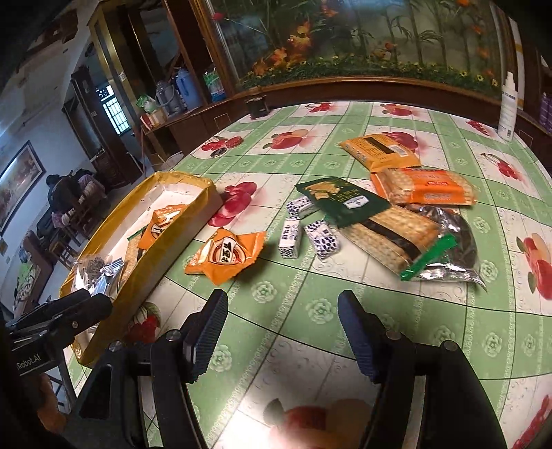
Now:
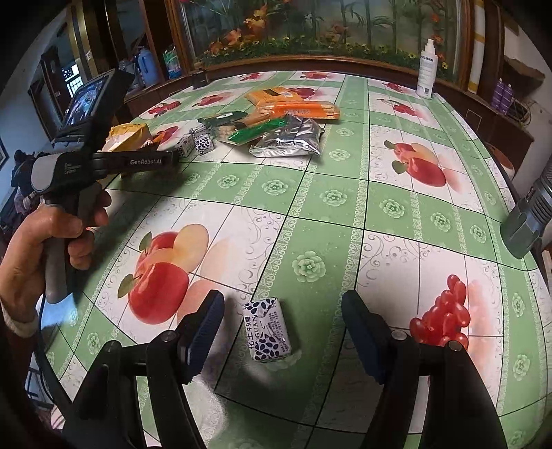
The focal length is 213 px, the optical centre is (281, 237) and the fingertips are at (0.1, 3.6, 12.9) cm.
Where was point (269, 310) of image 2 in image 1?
out of view
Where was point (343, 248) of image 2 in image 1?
[494, 403]
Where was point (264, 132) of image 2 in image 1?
[438, 260]
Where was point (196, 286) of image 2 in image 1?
out of view
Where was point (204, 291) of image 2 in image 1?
out of view
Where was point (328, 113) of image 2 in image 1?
[466, 198]
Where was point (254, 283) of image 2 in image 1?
out of view
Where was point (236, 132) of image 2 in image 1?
[413, 263]
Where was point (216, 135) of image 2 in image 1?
[342, 229]
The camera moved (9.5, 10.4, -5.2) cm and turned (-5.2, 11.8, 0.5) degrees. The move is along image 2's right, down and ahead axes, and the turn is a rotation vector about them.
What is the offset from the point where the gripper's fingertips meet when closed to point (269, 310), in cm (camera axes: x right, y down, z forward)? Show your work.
Same point in image 1: out of view, so can't triangulate
Estimated depth ≈ 11.0 cm
Right of the camera = (x − centre x) × depth ÷ focal length = (269 − 281) × 11.0 ÷ 213 = -0.6 cm
Down from the camera = (y − centre y) × depth ÷ focal length = (310 − 237) × 11.0 ÷ 213 = 3.8 cm
From the fingertips = (right, down, depth) − fingertips = (-0.6, 3.8, 11.0) − (0.1, 3.6, 12.9) = (-0.7, 0.2, -1.9) cm
Is that point where the fingertips would close? yes
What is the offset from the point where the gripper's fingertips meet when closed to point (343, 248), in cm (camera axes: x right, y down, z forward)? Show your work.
Same point in image 1: (494, 403)
Lens distortion: too large to triangulate
Estimated depth ≈ 14.1 cm
Right of the camera = (x − centre x) × depth ÷ focal length = (343 − 281) × 14.1 ÷ 213 = 4.1 cm
Down from the camera = (y − centre y) × depth ÷ focal length = (248 − 237) × 14.1 ÷ 213 = 0.7 cm
From the fingertips = (right, down, depth) − fingertips = (4.1, 0.7, 14.1) − (0.1, 3.6, 12.9) = (4.0, -2.9, 1.2) cm
Is that point where the fingertips would close? no
